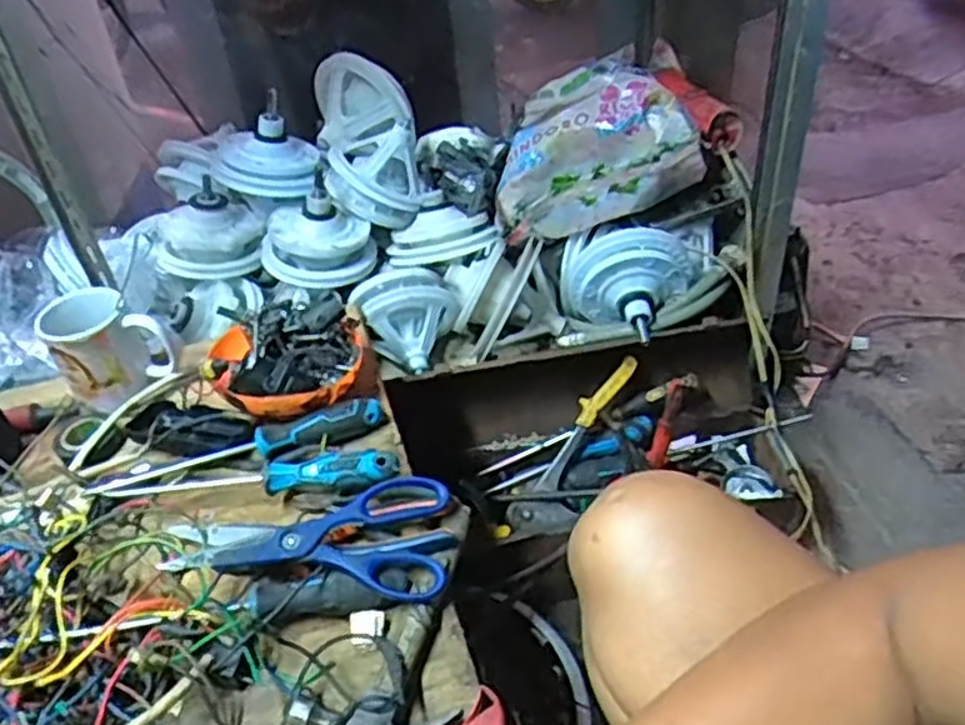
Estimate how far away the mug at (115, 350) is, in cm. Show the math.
Edges: (58, 297), (126, 401)
Real size ≈ 12.3 cm
Size in pixels = √((126 − 58)² + (401 − 297)²) = 124 px
Focal length ≈ 800 px
Depth = focal length × real size ÷ size in pixels = 800 × 12.3 ÷ 124 = 79.4 cm
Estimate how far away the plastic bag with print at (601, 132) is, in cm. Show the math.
Edges: (500, 220), (694, 123)
Real size ≈ 27.4 cm
Size in pixels = √((694 − 500)² + (220 − 123)²) = 217 px
Depth = focal length × real size ÷ size in pixels = 800 × 27.4 ÷ 217 = 101.0 cm
